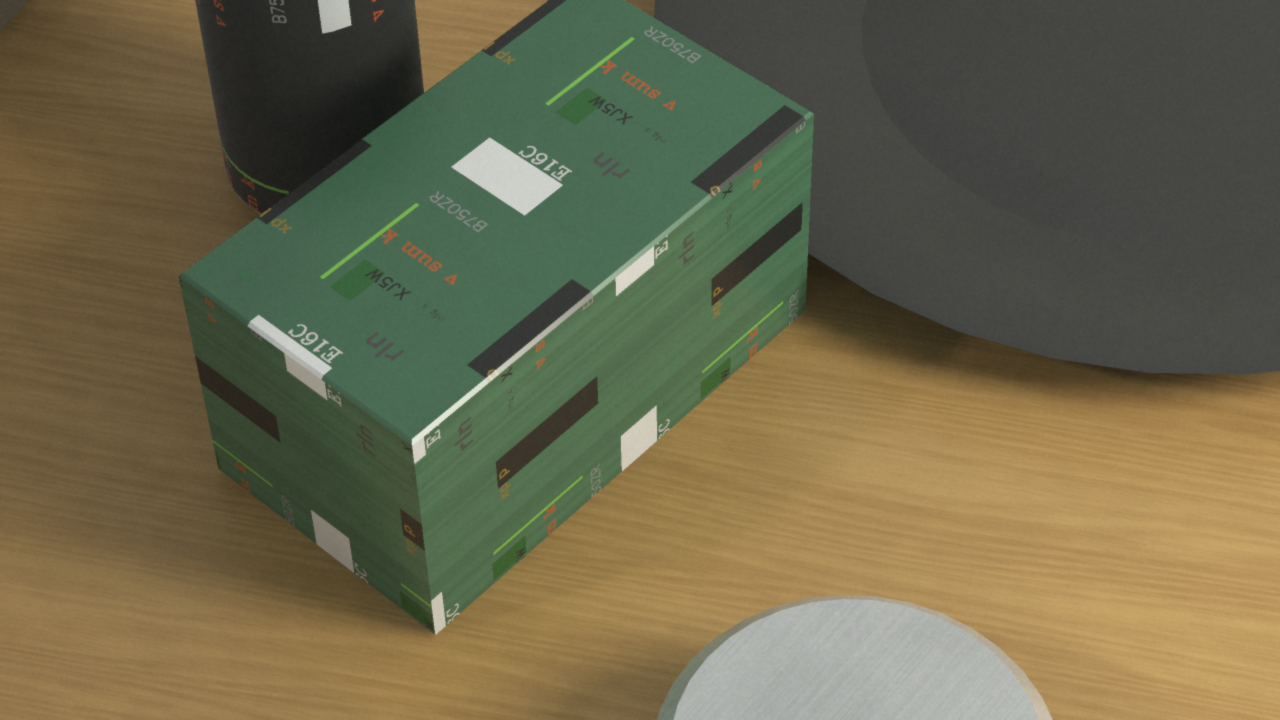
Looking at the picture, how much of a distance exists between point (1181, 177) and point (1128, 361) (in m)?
0.081

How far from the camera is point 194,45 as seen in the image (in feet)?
2.517

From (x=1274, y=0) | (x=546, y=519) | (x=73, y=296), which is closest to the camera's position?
(x=546, y=519)

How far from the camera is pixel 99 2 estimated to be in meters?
0.779

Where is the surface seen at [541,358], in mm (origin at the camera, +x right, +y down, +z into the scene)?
(-21, 0, 609)

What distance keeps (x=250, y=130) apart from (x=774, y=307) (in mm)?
136

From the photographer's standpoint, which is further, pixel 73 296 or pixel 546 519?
pixel 73 296

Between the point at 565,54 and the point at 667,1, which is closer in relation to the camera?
the point at 565,54

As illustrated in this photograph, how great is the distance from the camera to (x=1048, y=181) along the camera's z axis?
2.373 ft

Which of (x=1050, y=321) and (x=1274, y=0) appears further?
(x=1274, y=0)

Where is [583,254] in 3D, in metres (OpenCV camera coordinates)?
(-0.012, -0.023, 0.620)

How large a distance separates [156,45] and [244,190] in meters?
0.072

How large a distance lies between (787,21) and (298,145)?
14.3 cm

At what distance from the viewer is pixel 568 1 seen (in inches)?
26.50

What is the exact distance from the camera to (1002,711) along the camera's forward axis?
582 millimetres

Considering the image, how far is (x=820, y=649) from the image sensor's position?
0.592m

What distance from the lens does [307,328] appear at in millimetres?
607

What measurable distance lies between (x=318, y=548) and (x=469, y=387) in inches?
3.19

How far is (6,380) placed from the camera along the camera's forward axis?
2.264 feet

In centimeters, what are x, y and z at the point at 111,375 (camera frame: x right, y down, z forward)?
(-12.9, 0.4, 69.1)

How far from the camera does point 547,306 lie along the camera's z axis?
0.610 m

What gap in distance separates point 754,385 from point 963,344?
0.053 metres

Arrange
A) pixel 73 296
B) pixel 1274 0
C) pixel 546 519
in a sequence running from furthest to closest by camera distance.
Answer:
pixel 1274 0
pixel 73 296
pixel 546 519
